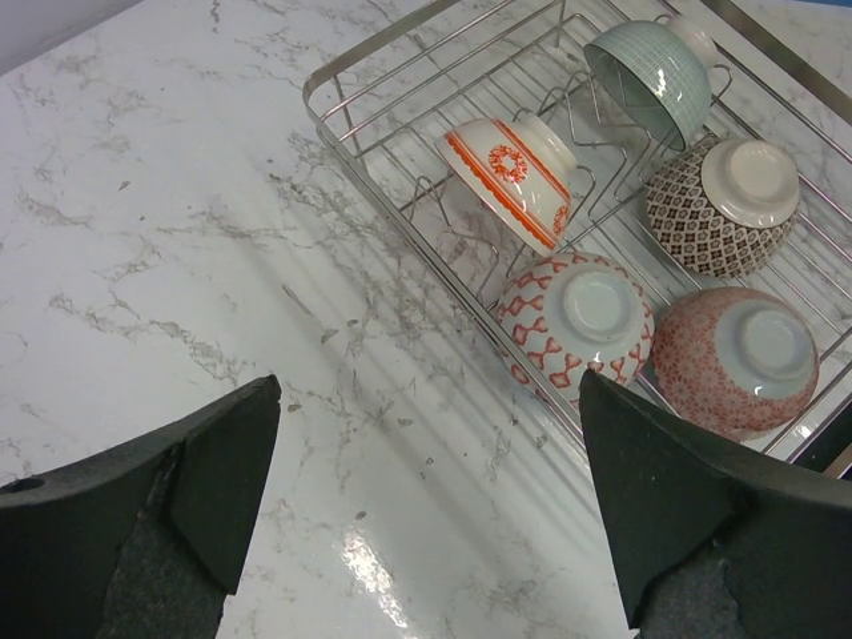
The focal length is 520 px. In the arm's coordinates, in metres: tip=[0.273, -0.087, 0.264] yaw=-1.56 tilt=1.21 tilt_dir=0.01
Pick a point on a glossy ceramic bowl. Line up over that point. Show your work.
Glossy ceramic bowl: pixel (575, 312)
Spot straight below the gripper: (435, 458)
Offset right in the image ≈ 0.093 m
Offset up in the image ≈ 0.085 m
Image right, in the arm's axes = (cos(yaw), sin(yaw)) = (cos(-1.56), sin(-1.56)) = (0.011, -1.000)
Image up, in the arm's axes = (-sin(yaw), cos(yaw)) = (1.000, 0.011)
Move = offset right · image right + offset up · image up = 0.093 · (0.011, -1.000) + 0.085 · (1.000, 0.011) = (0.086, -0.092) m
Target = tip + move = (0.273, -0.087) + (0.086, -0.092) = (0.359, -0.179) m
Length of the move = √(0.086² + (-0.092)²) = 0.126 m
Already lined up (within 0.02 m)? 0.126 ≥ 0.02, so no
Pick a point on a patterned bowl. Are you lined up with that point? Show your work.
Patterned bowl: pixel (723, 203)
Spot straight below the gripper: (435, 458)
Offset right in the image ≈ 0.210 m
Offset up in the image ≈ 0.171 m
Image right, in the arm's axes = (cos(yaw), sin(yaw)) = (cos(-1.56), sin(-1.56)) = (0.011, -1.000)
Image up, in the arm's axes = (-sin(yaw), cos(yaw)) = (1.000, 0.011)
Move = offset right · image right + offset up · image up = 0.210 · (0.011, -1.000) + 0.171 · (1.000, 0.011) = (0.173, -0.208) m
Target = tip + move = (0.273, -0.087) + (0.173, -0.208) = (0.446, -0.295) m
Length of the move = √(0.173² + (-0.208)²) = 0.271 m
Lined up (within 0.02 m)? 0.271 ≥ 0.02, so no
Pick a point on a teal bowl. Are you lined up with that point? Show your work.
Teal bowl: pixel (643, 65)
Spot straight below the gripper: (435, 458)
Offset right in the image ≈ 0.146 m
Offset up in the image ≈ 0.250 m
Image right, in the arm's axes = (cos(yaw), sin(yaw)) = (cos(-1.56), sin(-1.56)) = (0.011, -1.000)
Image up, in the arm's axes = (-sin(yaw), cos(yaw)) = (1.000, 0.011)
Move = offset right · image right + offset up · image up = 0.146 · (0.011, -1.000) + 0.250 · (1.000, 0.011) = (0.252, -0.143) m
Target = tip + move = (0.273, -0.087) + (0.252, -0.143) = (0.525, -0.230) m
Length of the move = √(0.252² + (-0.143)²) = 0.290 m
Lined up (within 0.02 m)? 0.290 ≥ 0.02, so no
